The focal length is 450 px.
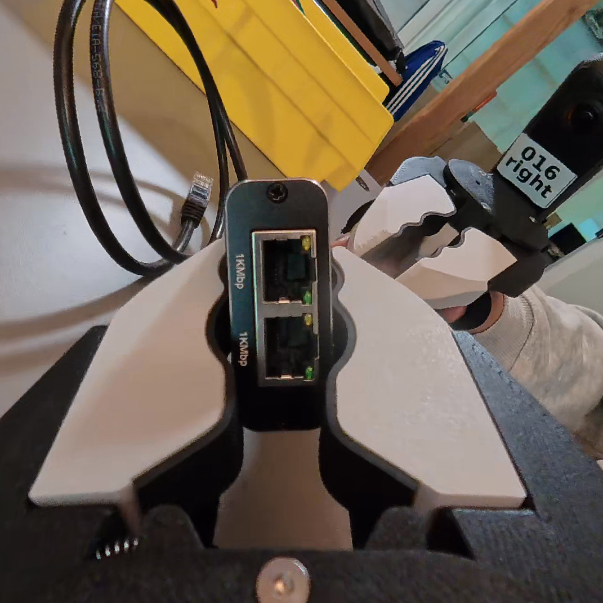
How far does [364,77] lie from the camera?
52.2 centimetres

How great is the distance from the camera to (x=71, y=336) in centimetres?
15.8

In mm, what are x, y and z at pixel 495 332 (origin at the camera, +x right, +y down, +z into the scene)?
(140, 20, 335)

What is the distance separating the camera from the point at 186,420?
0.244 feet

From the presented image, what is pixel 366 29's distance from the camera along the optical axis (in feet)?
5.067

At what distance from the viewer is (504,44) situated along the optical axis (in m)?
2.444

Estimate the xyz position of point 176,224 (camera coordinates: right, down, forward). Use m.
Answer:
(-0.068, -0.042, 0.240)

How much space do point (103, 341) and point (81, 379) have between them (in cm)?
1.0

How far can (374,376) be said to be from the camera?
0.083 metres

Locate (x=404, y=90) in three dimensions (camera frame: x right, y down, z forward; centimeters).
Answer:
(43.5, -91.1, 189.9)

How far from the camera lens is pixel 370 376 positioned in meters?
0.083

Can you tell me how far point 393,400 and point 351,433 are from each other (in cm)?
1.0

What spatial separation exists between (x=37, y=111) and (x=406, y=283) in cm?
19.1

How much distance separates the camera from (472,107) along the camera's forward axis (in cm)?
262.3

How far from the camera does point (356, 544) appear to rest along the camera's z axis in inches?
7.90
